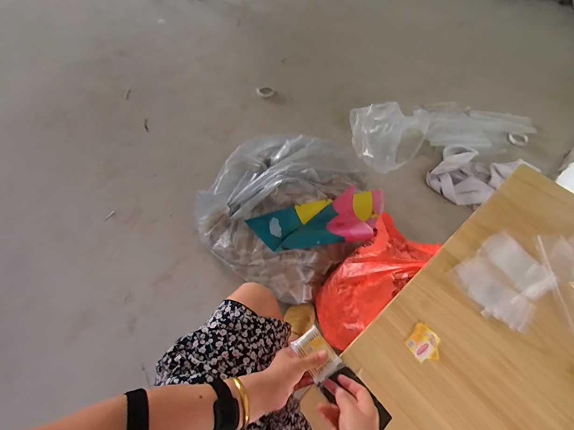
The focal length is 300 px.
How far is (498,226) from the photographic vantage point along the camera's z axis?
0.67 meters

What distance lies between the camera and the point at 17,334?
1049 mm

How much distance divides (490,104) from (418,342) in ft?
6.15

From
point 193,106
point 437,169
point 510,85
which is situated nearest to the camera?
point 437,169

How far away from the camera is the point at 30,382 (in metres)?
0.96

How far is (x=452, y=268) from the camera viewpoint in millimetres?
624

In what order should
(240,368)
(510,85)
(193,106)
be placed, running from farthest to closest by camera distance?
(510,85)
(193,106)
(240,368)

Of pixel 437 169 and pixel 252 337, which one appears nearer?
pixel 252 337

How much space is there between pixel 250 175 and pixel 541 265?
885 millimetres

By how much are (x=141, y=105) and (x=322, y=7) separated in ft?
4.80

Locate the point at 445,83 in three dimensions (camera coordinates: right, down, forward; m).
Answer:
(1.042, -0.865, 1.964)

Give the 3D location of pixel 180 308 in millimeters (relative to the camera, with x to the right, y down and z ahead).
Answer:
(-379, 334, 1060)

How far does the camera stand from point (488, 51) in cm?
220.4

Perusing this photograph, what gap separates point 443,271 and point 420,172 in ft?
3.06

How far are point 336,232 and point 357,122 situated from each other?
71.6cm

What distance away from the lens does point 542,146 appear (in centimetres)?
158.3

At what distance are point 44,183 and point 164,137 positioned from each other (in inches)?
23.07

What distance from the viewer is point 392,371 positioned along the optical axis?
0.52 meters

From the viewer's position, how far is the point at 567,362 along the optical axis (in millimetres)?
543

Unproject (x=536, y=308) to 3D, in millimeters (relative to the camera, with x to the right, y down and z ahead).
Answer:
(486, 182, 582)

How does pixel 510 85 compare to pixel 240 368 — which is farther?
pixel 510 85

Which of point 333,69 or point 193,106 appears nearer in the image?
point 193,106

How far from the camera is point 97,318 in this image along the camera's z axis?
103.8 cm
